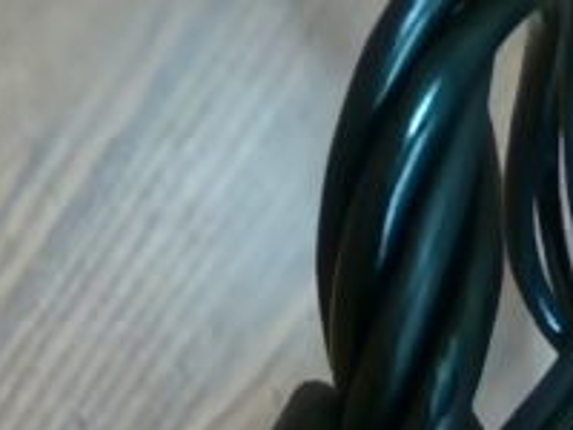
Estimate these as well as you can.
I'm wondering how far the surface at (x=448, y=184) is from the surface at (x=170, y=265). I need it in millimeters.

Approximately 299mm.

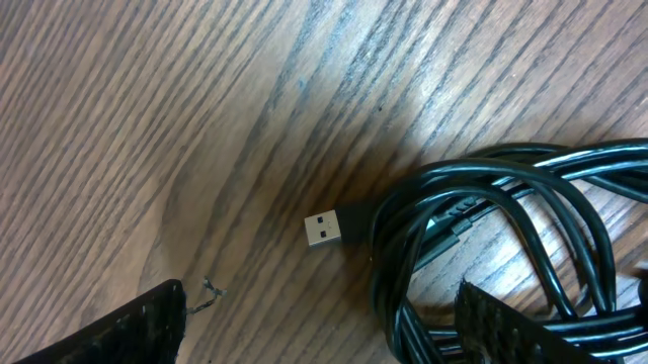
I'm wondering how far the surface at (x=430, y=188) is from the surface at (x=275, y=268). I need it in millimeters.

Approximately 72mm.

